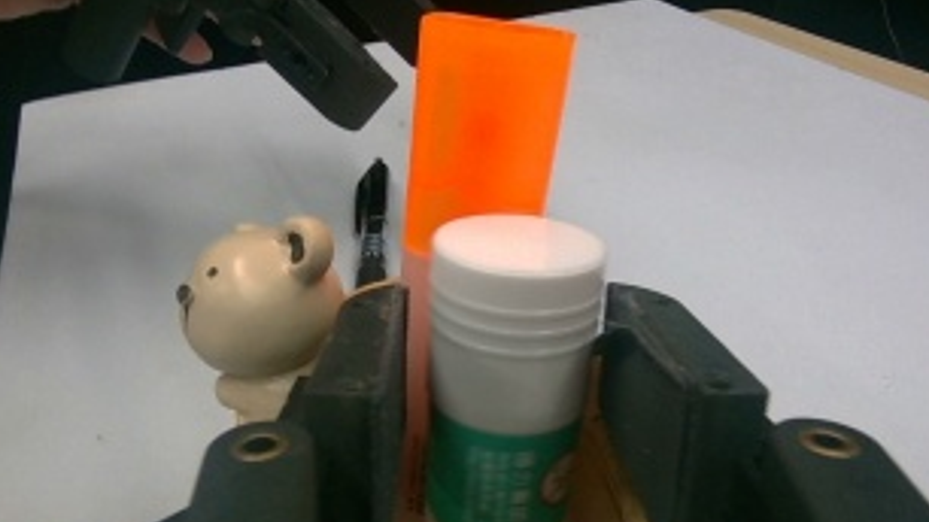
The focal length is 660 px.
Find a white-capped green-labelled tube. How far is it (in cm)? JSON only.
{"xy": [517, 265], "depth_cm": 7.9}
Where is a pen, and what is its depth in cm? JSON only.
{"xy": [371, 189], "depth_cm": 30.8}
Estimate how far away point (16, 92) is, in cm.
116.4
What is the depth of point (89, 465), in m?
0.199
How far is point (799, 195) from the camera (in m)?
0.306
